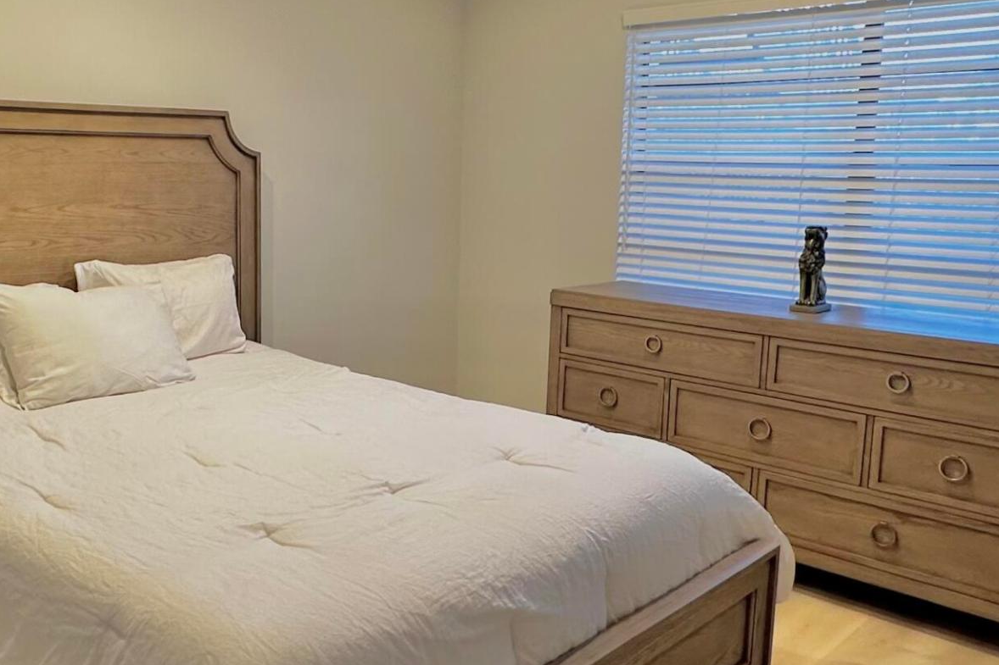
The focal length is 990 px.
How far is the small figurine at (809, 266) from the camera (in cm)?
342.3
